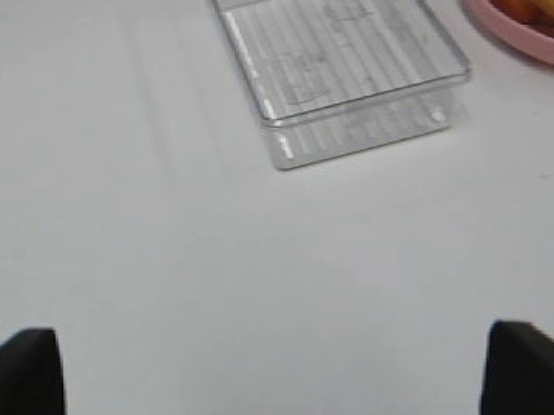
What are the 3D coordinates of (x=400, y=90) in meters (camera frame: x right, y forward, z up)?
(0.073, 0.450, 0.070)

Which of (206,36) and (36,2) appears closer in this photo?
(206,36)

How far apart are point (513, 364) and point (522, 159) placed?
385 mm

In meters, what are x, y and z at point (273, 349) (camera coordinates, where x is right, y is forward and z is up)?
(-0.002, 0.399, -0.074)

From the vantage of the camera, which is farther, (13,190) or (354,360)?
(13,190)

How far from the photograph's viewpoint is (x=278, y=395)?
382 mm

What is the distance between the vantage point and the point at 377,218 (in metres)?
0.449

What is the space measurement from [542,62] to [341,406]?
0.950ft

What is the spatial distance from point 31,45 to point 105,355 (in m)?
0.277

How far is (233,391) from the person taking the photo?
38.5cm

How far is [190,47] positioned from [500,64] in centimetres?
22.2

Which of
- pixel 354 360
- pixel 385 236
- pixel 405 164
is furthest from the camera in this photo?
pixel 405 164

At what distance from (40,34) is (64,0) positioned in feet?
0.141

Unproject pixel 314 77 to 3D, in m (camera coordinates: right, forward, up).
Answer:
(0.026, 0.530, 0.091)

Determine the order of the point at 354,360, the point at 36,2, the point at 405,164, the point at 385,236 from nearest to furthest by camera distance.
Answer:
the point at 354,360, the point at 385,236, the point at 405,164, the point at 36,2

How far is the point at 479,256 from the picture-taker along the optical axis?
1.404 ft

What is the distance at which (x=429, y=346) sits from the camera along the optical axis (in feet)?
1.297

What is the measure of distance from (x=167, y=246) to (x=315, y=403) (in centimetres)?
12.9

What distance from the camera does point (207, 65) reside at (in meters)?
0.544

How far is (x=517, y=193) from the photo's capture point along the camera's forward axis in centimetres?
45.5

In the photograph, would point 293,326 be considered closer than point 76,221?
Yes

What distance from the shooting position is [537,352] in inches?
4.16

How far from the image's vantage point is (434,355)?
392 millimetres
